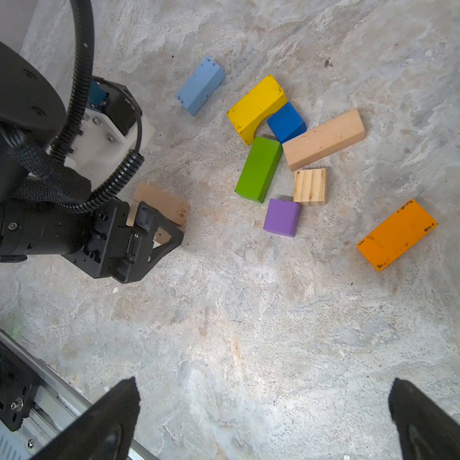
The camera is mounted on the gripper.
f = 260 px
If the long tan bar seen at x=323, y=139 were knocked straight sideways toward the closer of the photo's left and right edges, which edge would it head for, left or right?
right
The long tan bar seen at x=323, y=139 never gets reached by a sideways scan starting at the image centre if the scan goes which way, left or right?
left
If the left and right halves of the photo were swapped, would the small striped wood block seen at x=310, y=186 end up in the left half?
yes
